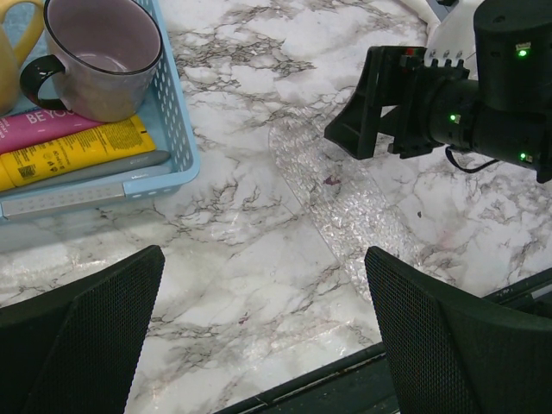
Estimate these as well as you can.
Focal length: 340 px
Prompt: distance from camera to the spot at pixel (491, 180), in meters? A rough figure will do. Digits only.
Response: 0.56

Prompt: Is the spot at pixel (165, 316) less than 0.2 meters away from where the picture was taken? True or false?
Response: false

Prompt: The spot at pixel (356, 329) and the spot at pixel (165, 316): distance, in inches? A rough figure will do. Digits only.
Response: 9

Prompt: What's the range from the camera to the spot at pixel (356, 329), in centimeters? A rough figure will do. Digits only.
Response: 40

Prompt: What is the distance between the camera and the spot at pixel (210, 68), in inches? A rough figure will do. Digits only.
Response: 16

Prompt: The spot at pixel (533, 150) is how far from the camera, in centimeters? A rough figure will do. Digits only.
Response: 23

